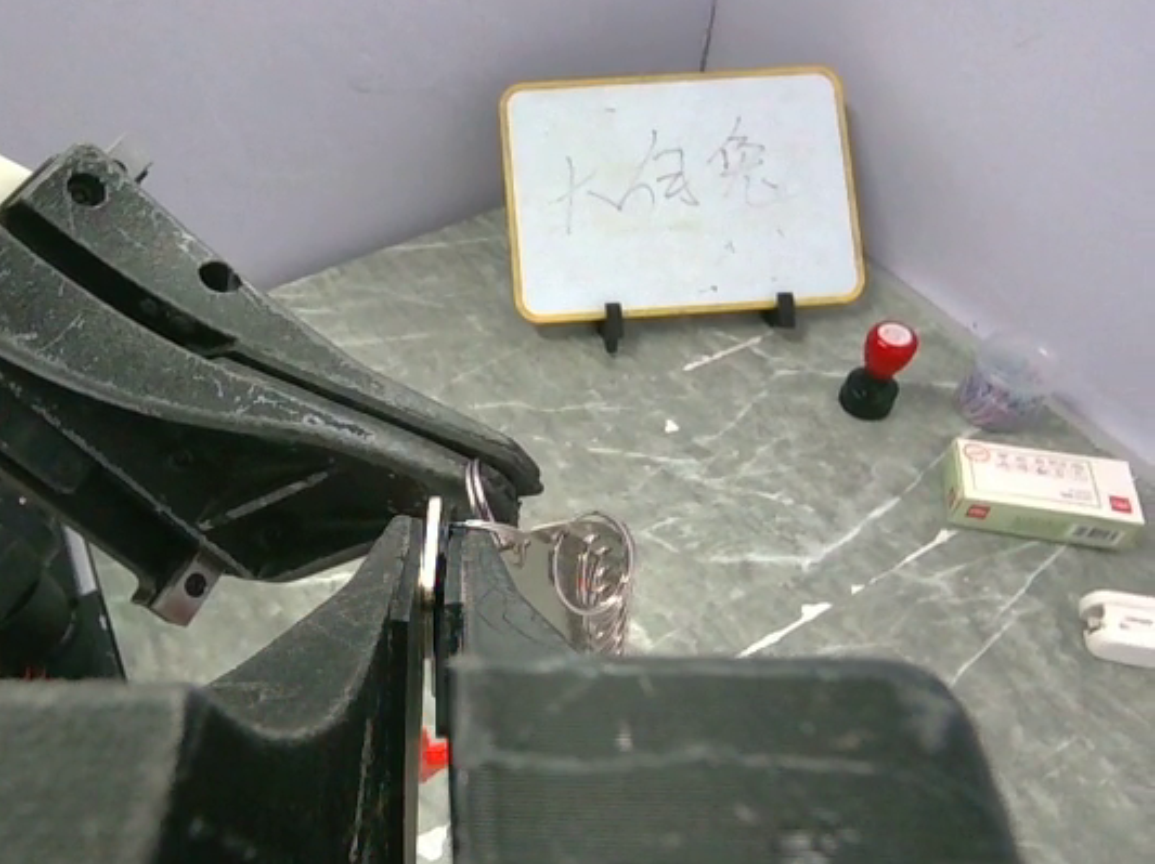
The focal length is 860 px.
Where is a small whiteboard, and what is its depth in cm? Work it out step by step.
Position in the image: (666, 195)
Opposite edges: (508, 205), (852, 183)
Apparent span = √((852 - 508)² + (205 - 183)²) = 345 px
Actual span ≈ 29.9 cm
Distance = focal length × actual span / apparent span = 860 × 29.9 / 345 = 74.5 cm
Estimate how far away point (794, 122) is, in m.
0.738
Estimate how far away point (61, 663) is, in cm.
55.0
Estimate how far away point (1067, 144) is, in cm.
61.0
